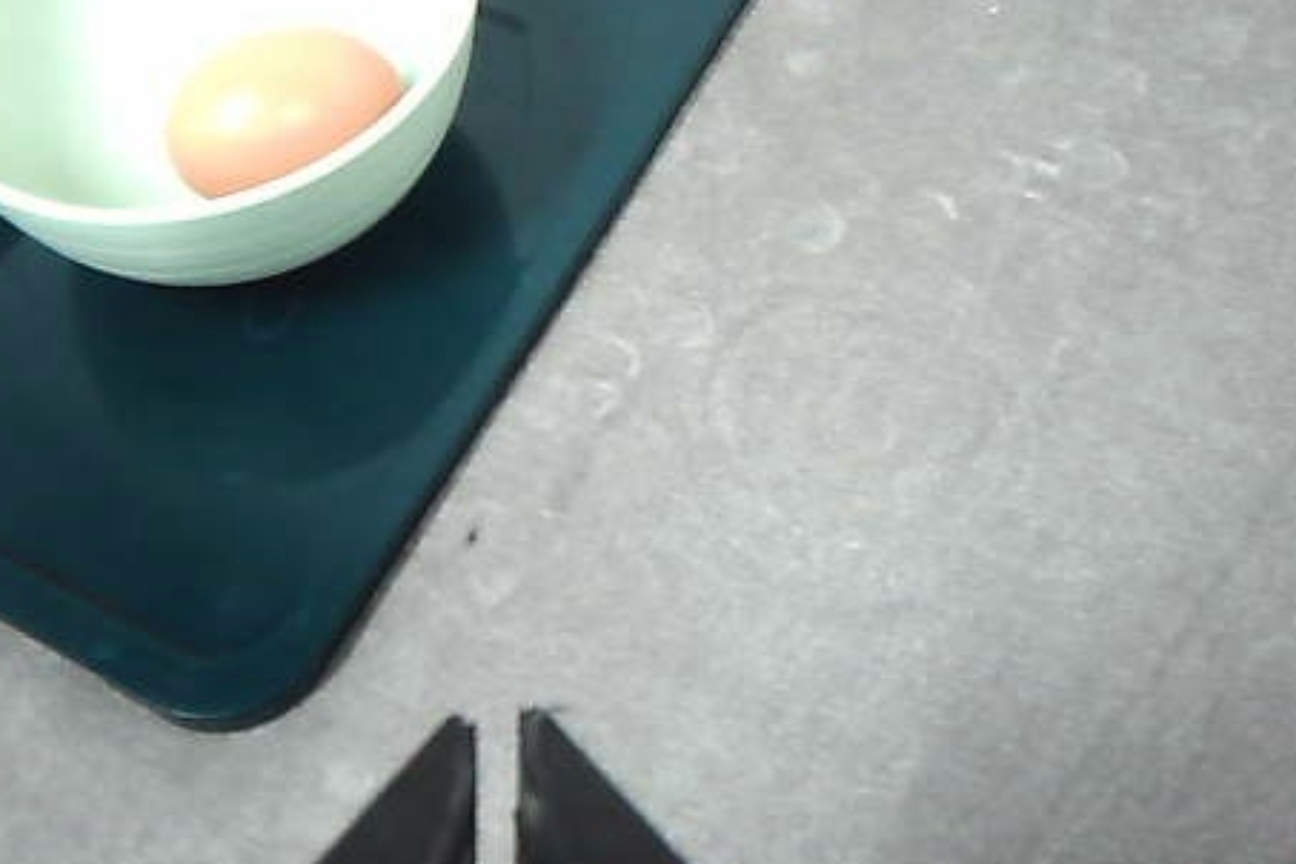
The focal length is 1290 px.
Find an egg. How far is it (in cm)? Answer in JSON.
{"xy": [276, 98], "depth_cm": 30.2}
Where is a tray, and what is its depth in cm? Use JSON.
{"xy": [173, 479], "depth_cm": 30.1}
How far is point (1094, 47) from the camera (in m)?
0.343
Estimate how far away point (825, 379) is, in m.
0.302
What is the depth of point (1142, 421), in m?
0.288
